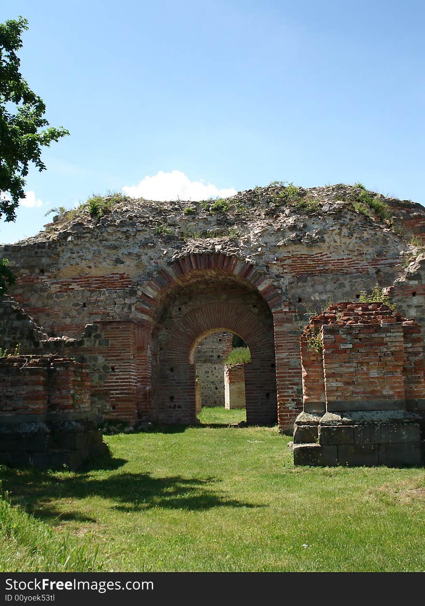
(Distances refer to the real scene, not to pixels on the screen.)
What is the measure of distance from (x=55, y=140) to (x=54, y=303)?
5.67 metres

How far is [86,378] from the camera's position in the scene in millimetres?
7551

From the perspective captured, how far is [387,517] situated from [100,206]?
10.4m

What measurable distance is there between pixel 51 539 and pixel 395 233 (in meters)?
9.74

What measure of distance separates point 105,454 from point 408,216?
8.32m

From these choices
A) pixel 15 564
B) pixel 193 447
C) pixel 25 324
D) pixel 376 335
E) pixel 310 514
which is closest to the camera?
pixel 15 564

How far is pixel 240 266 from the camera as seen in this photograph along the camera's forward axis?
11.5 meters

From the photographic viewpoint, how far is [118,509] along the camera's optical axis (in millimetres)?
4629

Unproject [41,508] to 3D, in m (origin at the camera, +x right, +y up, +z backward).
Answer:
(-1.46, -1.75, -4.55)

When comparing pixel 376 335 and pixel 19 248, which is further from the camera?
pixel 19 248

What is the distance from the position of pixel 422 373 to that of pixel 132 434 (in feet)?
20.0

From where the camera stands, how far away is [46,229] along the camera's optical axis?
1311 centimetres

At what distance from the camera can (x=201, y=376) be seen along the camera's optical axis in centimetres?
2405

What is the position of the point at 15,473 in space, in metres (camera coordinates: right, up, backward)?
(-2.22, -1.92, -6.00)

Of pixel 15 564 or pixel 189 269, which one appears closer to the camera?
pixel 15 564

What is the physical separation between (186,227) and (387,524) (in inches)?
370

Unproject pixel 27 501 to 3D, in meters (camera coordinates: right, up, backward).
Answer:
(-1.65, -1.77, -4.75)

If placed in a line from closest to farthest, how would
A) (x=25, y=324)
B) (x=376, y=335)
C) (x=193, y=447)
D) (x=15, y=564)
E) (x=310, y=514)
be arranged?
(x=15, y=564)
(x=310, y=514)
(x=376, y=335)
(x=193, y=447)
(x=25, y=324)

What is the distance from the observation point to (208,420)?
16484 millimetres

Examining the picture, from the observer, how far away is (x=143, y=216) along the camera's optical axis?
12555 millimetres

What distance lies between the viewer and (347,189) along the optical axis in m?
12.4

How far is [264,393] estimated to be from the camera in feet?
40.9

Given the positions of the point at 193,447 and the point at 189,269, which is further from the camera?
the point at 189,269
